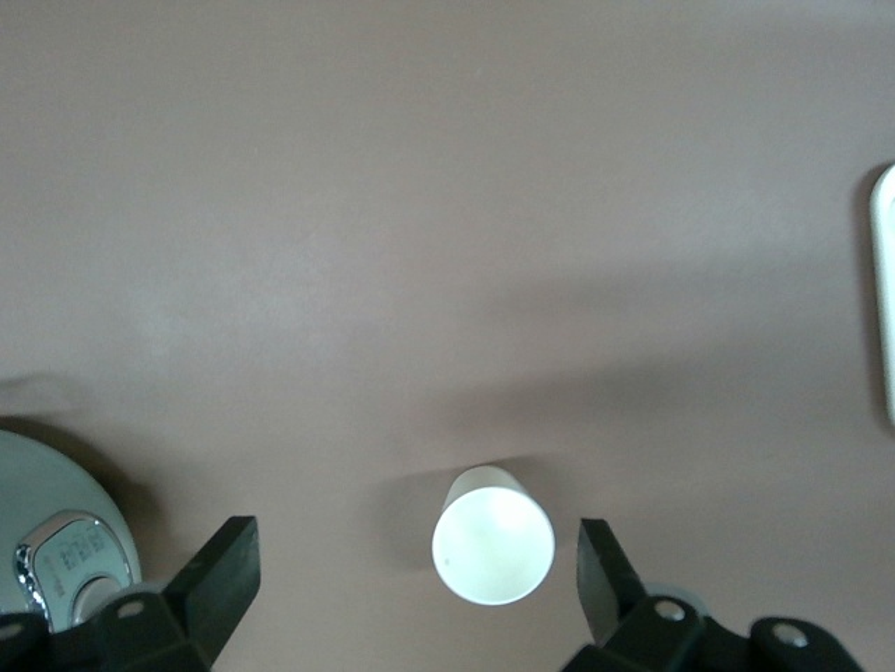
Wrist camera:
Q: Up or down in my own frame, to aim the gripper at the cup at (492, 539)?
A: down
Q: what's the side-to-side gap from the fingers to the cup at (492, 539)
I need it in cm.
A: right 3.6 cm
